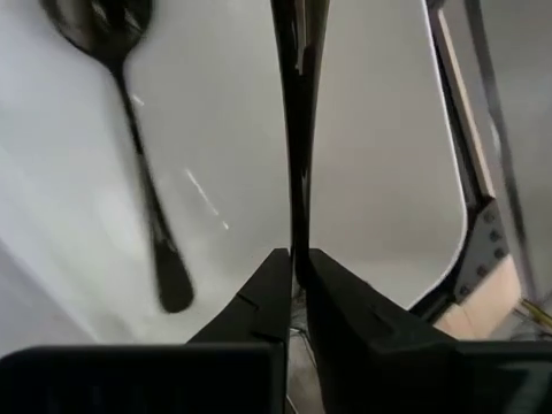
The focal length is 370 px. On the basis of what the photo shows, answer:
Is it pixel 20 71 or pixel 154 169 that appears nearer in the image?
pixel 20 71

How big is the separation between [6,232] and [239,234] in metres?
0.103

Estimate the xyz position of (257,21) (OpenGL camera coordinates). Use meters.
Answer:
(-0.009, 0.084, -0.169)

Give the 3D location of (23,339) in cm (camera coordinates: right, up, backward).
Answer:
(-11.4, -6.0, -16.7)

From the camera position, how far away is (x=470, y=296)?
0.300 metres

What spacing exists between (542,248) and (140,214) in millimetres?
2251

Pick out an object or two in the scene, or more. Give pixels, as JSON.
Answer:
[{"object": "black spoon", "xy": [298, 127]}]

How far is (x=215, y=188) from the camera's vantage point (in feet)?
0.603

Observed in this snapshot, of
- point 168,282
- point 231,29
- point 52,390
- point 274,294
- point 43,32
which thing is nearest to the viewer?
point 52,390

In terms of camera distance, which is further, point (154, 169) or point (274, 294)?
point (154, 169)

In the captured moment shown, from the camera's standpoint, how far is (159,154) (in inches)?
6.60

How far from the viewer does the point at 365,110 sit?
17.6cm

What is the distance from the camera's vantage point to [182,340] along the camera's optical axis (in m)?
0.197

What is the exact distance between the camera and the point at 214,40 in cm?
16.2

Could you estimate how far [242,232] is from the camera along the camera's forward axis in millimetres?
197

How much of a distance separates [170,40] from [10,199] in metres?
0.092

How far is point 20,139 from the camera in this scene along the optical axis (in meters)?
0.145

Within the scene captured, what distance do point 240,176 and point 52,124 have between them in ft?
0.276
